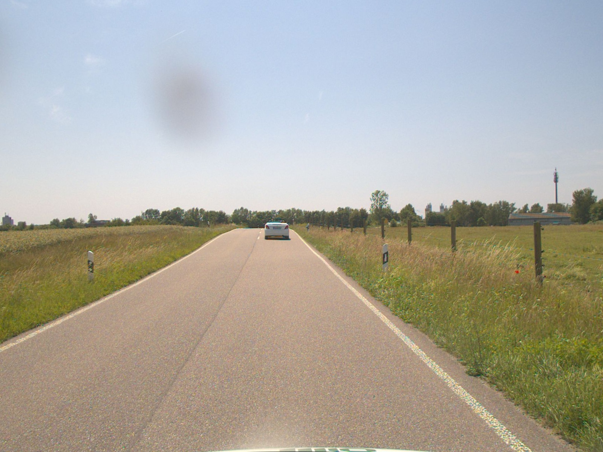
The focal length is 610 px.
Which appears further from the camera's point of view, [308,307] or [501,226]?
[501,226]

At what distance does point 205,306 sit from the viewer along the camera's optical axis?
36.0 feet

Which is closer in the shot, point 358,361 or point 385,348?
point 358,361

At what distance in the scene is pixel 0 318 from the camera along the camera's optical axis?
30.4 ft

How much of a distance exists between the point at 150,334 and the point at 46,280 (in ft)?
21.1

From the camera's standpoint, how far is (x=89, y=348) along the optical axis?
7.66m

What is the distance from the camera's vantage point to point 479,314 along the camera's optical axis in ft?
29.8

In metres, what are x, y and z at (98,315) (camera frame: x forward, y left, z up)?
(10.65, 3.57, -1.49)

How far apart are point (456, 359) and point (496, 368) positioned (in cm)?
83

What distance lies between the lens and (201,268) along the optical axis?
64.5ft

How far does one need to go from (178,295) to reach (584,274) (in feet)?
29.8

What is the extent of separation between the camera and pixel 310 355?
708 cm

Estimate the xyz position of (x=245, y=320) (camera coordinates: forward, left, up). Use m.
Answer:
(9.21, 0.85, -1.37)

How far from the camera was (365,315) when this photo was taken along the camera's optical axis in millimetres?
9961

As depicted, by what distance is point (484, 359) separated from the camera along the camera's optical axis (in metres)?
6.37

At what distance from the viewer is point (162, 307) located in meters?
11.0

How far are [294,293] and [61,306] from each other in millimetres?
4522

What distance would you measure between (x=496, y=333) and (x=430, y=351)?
2.66 ft

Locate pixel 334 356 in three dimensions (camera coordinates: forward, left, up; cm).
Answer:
(692, -37, -141)

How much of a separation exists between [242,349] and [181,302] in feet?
15.2

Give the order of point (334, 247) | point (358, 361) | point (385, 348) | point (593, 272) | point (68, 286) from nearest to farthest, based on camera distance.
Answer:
point (358, 361) < point (385, 348) < point (68, 286) < point (593, 272) < point (334, 247)

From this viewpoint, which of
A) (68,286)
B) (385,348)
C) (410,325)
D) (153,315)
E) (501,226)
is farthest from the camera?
(501,226)
